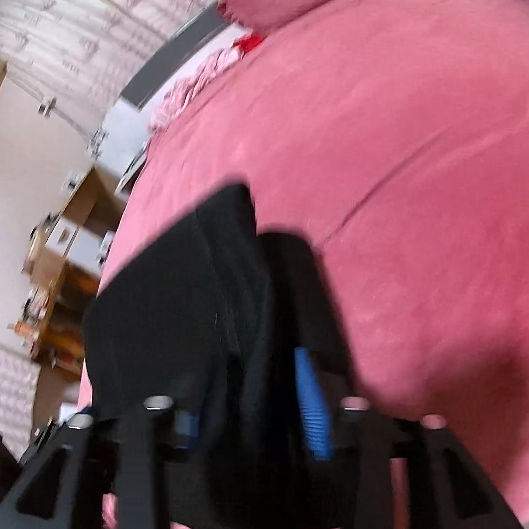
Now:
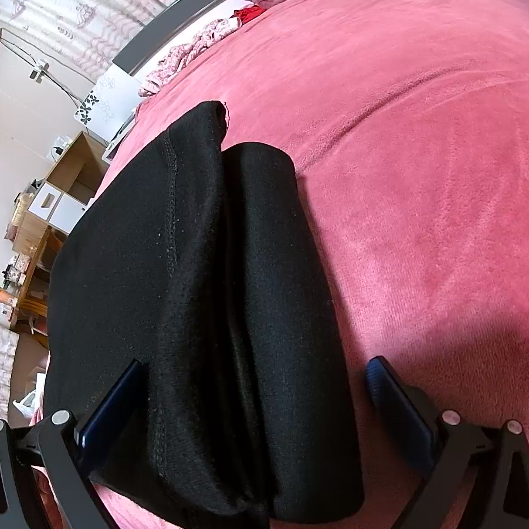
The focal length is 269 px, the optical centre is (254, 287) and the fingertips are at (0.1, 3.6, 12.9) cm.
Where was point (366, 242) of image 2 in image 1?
[374, 313]
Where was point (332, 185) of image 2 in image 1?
[346, 262]
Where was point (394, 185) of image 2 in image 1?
[397, 263]
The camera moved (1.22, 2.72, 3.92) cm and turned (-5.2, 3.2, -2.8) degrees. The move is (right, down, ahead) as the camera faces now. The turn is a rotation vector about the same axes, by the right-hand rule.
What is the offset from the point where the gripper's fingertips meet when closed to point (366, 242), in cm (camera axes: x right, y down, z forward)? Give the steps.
Match in image 1: (374, 313)
Lens distortion: too large to triangulate
Depth by eye ≈ 11.8 cm
Right of the camera ≈ 5.3 cm
Down from the camera ≈ -2.1 cm
Offset = (right, down, depth) − fingertips = (5.3, -2.1, 11.8) − (0.1, 3.6, 12.9) = (5.2, -5.7, -1.1) cm
Between the fingers? no
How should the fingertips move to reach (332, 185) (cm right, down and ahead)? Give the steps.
Match in image 1: (346, 262)
Lens distortion: too large to triangulate
Depth by eye ≈ 14.1 cm
Right of the camera ≈ 4.4 cm
Down from the camera ≈ -5.8 cm
Offset = (right, down, depth) − fingertips = (4.4, -5.8, 14.1) − (0.1, 3.6, 12.9) = (4.3, -9.4, 1.2) cm
Between the fingers? no
